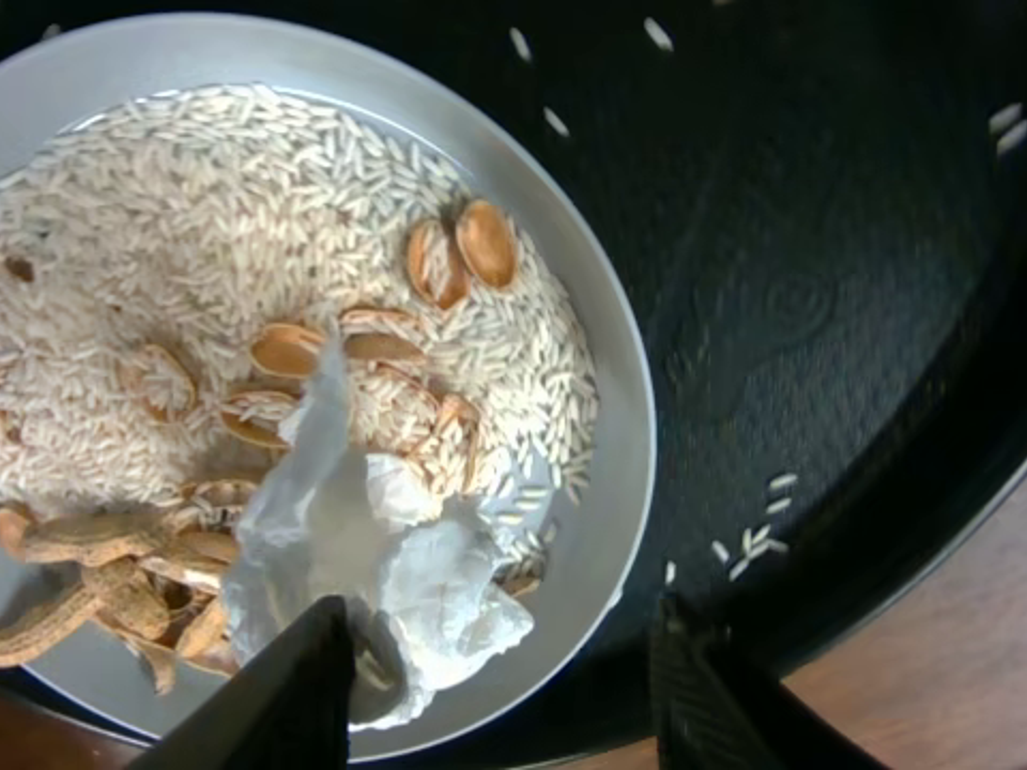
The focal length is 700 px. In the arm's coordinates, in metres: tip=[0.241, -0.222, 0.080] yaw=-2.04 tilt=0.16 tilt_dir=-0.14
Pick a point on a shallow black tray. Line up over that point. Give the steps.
Shallow black tray: pixel (886, 281)
Going straight down, the gripper lands at: (519, 425)
Offset right in the picture ≈ 0.086 m
Offset up in the picture ≈ 0.037 m
Picture right, in the arm's axes = (cos(yaw), sin(yaw)) = (cos(-2.04), sin(-2.04)) = (-0.452, -0.892)
Picture up, in the arm's axes = (-sin(yaw), cos(yaw)) = (0.892, -0.452)
Move = offset right · picture right + offset up · picture up = 0.086 · (-0.452, -0.892) + 0.037 · (0.892, -0.452) = (-0.006, -0.093) m
Goal = tip + move = (0.241, -0.222) + (-0.006, -0.093) = (0.235, -0.315) m
Length of the move = √((-0.006)² + (-0.093)²) = 0.093 m
Lined up already (within 0.02 m)? 0.093 ≥ 0.02, so no
